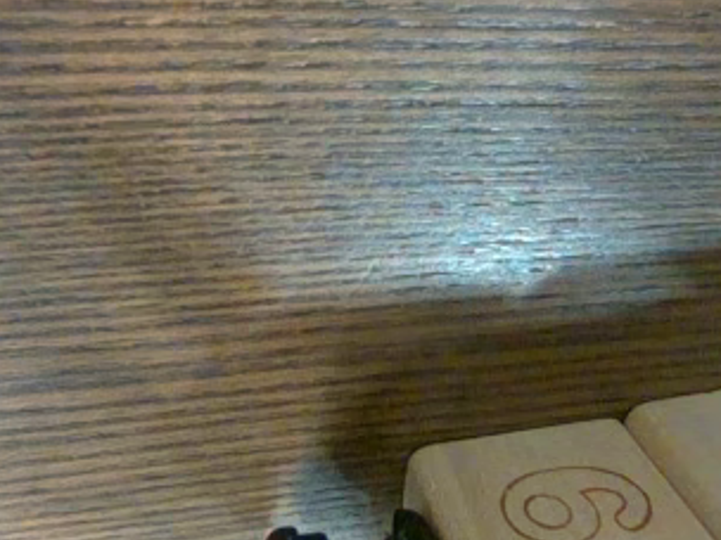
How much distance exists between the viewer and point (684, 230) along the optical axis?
9.0cm

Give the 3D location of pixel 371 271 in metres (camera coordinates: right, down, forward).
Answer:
(0.001, 0.000, 0.082)

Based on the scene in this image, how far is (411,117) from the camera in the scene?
0.07 m

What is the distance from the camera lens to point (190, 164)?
2.81 inches

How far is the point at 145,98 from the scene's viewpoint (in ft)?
0.22

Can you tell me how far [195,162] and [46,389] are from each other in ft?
0.10

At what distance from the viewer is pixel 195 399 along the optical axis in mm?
85

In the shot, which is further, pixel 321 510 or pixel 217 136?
pixel 321 510

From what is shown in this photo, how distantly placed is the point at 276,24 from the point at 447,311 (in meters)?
0.04

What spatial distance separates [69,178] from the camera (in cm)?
6.9

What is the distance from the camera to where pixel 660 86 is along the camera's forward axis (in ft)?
0.26

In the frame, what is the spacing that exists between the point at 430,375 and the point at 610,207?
1.10 inches

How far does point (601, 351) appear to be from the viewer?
9.7 cm

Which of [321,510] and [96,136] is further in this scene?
[321,510]

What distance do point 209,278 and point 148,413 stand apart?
19 mm

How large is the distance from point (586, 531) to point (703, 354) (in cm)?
3.1

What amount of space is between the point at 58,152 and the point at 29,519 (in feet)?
0.15

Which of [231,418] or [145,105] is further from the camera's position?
[231,418]

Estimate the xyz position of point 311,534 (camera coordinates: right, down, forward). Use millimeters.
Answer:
(-6, 32, 92)

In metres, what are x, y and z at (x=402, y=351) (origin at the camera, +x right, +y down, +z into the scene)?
(0.005, 0.009, 0.089)

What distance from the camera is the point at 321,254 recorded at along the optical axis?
0.08 meters
